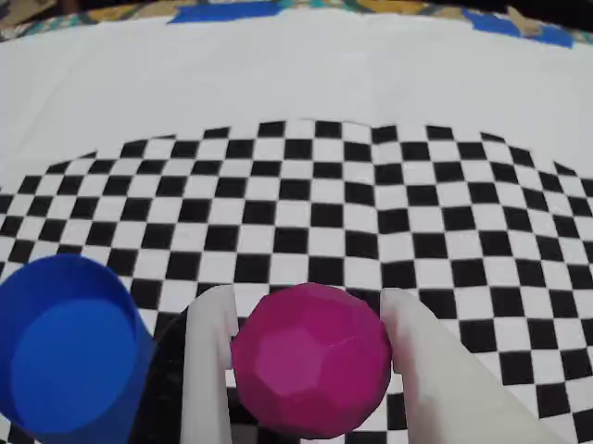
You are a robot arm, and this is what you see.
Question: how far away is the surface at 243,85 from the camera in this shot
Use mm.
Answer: Depth: 396 mm.

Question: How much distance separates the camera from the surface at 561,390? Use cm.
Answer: About 22.8 cm.

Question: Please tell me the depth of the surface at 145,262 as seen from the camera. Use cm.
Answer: About 27.7 cm.

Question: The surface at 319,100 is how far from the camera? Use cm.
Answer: 38.3 cm.

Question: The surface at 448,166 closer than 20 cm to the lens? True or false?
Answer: false

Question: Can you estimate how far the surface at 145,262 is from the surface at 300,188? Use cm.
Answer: Close to 10.7 cm.

